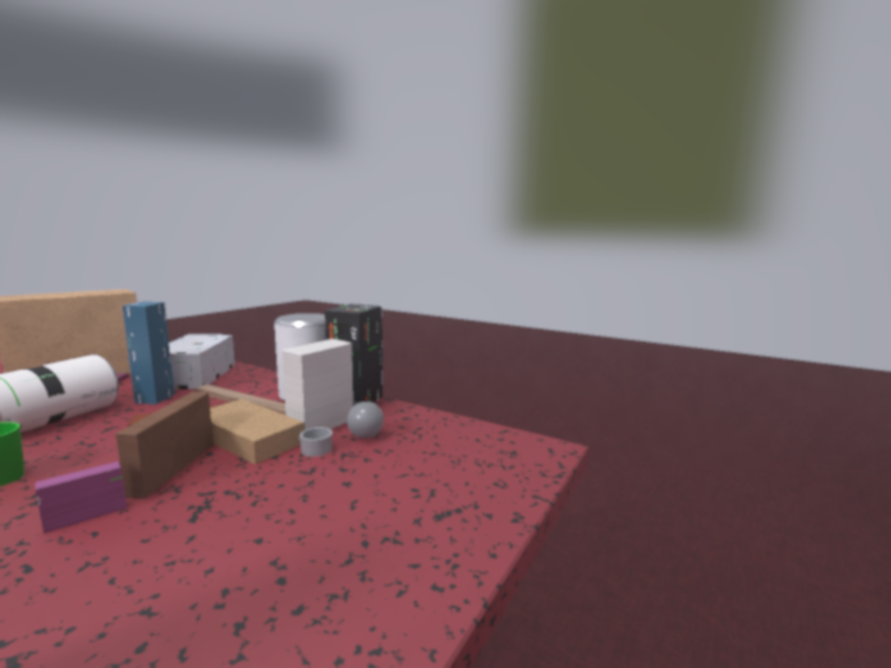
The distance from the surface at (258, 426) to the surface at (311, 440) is 2.4 inches.
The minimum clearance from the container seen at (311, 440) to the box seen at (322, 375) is 0.5 inches.
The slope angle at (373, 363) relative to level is 90 degrees.
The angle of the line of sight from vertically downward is 78 degrees.
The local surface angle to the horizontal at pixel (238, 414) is 0 degrees.
